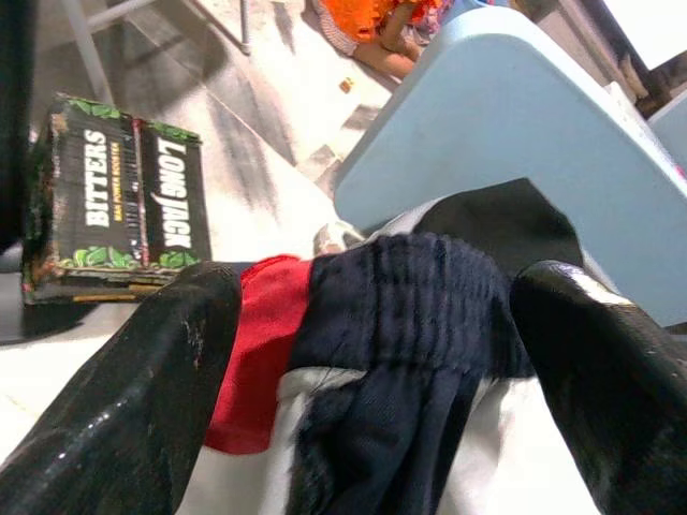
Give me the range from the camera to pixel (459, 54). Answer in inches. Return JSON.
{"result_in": 10}
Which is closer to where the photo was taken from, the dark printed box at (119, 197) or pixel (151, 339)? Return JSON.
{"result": "pixel (151, 339)"}
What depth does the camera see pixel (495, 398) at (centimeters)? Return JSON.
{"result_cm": 10}
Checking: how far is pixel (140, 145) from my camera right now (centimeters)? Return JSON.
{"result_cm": 61}
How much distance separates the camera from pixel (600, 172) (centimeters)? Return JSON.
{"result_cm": 29}
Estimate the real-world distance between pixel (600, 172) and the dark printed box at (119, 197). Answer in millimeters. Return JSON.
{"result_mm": 543}
